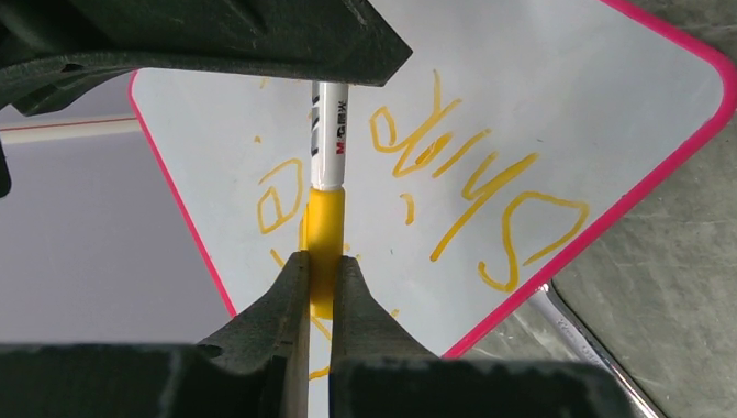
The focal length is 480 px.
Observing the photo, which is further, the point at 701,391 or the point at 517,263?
the point at 701,391

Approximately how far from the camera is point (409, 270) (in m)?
0.269

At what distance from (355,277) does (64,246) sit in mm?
603

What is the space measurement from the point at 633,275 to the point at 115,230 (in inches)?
23.49

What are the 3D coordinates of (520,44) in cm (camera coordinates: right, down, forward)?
(8.3, -9.0, 26.3)

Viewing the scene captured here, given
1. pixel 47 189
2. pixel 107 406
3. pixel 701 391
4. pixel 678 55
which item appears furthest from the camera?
pixel 47 189

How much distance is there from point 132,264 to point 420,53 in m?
0.505

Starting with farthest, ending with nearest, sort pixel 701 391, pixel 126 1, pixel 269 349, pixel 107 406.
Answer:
pixel 701 391, pixel 126 1, pixel 269 349, pixel 107 406

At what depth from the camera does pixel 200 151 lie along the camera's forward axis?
39.1 cm

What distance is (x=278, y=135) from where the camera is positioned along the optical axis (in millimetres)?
346

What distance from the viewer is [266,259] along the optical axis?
1.075 feet

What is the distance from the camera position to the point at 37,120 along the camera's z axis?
1.955 feet

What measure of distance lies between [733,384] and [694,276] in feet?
0.195

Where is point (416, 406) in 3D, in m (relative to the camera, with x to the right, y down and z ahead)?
(0.003, 0.013, 0.032)

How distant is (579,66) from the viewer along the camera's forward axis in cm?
24.3

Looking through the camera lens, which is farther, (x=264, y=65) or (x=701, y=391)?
(x=701, y=391)

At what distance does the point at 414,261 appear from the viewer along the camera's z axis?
0.882ft

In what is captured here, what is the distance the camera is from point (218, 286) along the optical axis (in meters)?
0.346

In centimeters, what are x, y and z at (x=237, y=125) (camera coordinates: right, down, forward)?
(-10.4, -6.6, 37.4)

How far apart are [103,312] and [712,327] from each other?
62.3 centimetres

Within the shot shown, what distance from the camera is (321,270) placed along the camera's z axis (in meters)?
0.124

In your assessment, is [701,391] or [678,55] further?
[701,391]

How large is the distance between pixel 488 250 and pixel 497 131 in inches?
2.55
